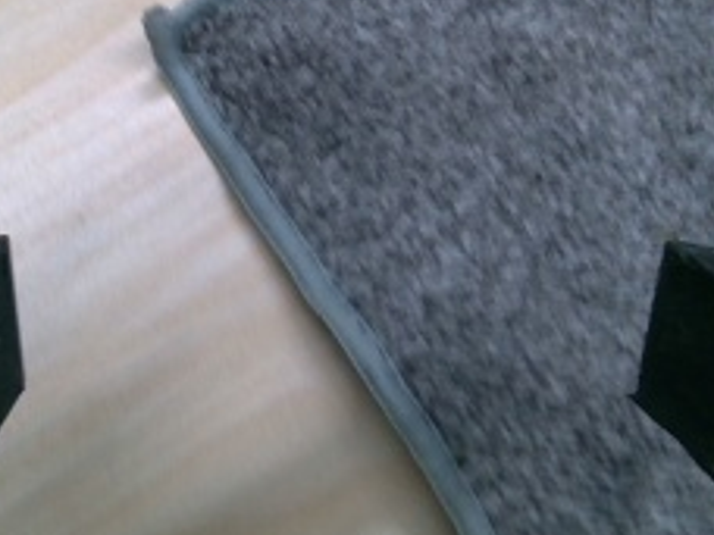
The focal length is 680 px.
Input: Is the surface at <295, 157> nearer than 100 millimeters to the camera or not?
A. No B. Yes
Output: A. No
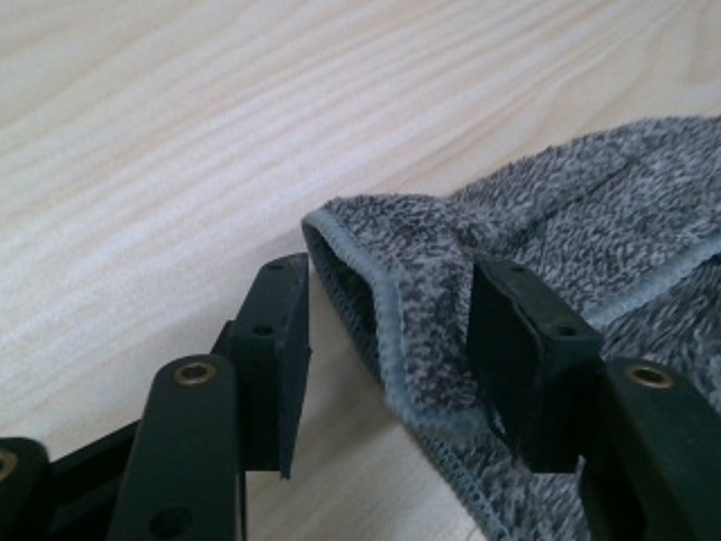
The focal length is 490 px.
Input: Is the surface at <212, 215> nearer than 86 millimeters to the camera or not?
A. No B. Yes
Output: A. No
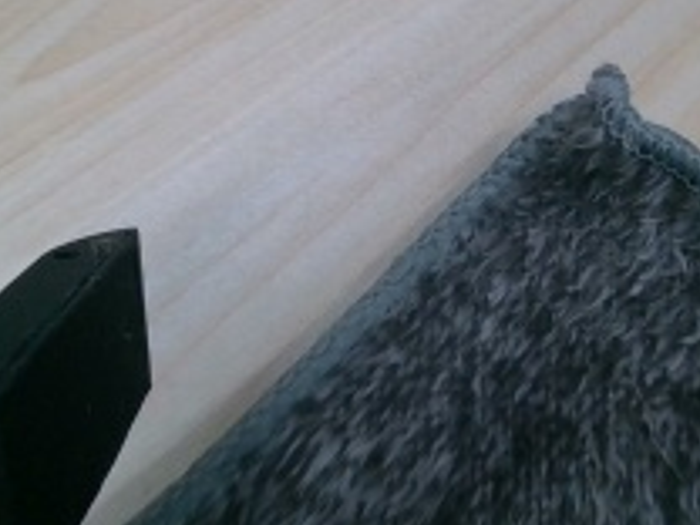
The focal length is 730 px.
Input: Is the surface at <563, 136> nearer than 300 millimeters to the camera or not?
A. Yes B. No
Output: A. Yes
